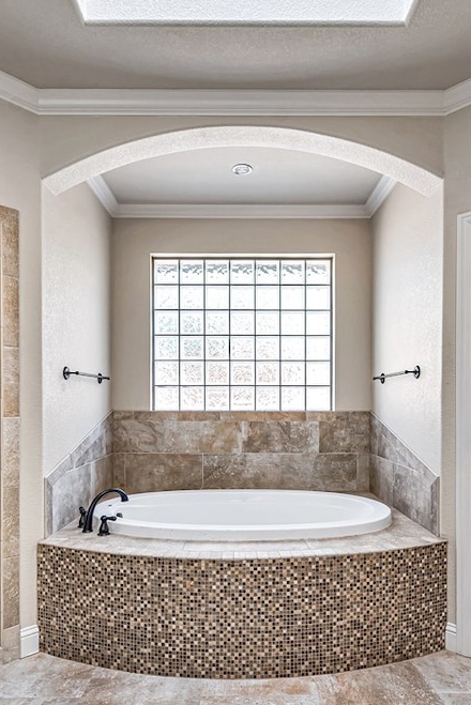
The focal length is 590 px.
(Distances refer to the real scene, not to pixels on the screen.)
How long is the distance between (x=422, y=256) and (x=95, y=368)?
83.4 inches

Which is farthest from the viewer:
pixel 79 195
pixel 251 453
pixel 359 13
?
pixel 251 453

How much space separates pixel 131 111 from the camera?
9.61ft

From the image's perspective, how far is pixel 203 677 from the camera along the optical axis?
2450 millimetres

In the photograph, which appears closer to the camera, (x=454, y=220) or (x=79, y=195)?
(x=454, y=220)

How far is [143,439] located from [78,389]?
38.2 inches

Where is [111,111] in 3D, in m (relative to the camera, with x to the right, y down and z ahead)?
(-0.59, -1.14, 2.93)

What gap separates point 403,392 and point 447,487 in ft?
2.69

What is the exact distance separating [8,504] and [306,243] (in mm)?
2803

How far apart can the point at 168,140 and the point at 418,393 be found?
5.99 ft

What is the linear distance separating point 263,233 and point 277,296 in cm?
48

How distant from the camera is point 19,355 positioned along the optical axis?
2.80 m

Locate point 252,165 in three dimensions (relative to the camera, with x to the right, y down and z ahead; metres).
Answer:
(0.10, -1.13, 3.72)

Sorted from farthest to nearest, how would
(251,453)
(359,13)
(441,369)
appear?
(251,453), (441,369), (359,13)

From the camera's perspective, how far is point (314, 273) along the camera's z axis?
4.55 meters

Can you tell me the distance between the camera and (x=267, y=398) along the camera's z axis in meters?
4.51

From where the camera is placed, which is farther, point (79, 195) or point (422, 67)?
point (79, 195)

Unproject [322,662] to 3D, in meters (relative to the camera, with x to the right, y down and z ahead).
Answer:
(0.38, 1.36, 2.48)

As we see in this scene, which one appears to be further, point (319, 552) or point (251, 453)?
point (251, 453)

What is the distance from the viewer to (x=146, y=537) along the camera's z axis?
9.13ft

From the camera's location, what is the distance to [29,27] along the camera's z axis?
7.99 ft

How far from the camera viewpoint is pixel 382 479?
386 cm

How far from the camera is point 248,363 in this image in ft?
14.9
